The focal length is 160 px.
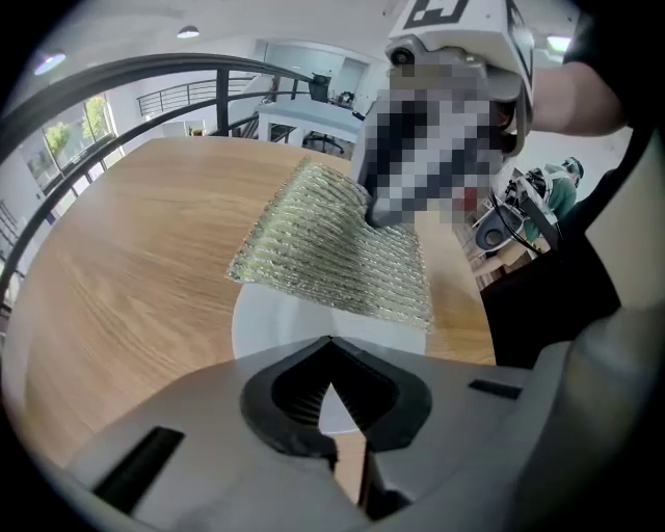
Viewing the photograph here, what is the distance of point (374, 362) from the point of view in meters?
0.07

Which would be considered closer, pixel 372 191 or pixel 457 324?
pixel 372 191

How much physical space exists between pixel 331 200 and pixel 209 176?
0.22m

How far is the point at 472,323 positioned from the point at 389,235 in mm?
184

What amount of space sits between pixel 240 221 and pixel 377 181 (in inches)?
5.44

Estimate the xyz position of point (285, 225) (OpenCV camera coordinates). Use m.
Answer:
(-0.022, -0.019, 0.074)

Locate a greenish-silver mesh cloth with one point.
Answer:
(334, 249)

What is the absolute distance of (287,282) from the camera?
0.07 m

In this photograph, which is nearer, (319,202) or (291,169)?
(319,202)

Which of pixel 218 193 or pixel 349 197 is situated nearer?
pixel 349 197

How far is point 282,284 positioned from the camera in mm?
69

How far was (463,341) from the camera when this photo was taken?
14.2 cm

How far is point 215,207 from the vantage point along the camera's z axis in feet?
0.50

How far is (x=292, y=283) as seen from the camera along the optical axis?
0.234 feet

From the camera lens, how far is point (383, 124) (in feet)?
0.30

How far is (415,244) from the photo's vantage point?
12.1cm

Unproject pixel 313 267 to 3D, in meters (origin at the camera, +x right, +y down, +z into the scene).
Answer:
(-0.008, 0.002, 0.077)

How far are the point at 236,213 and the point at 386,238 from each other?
0.15 metres
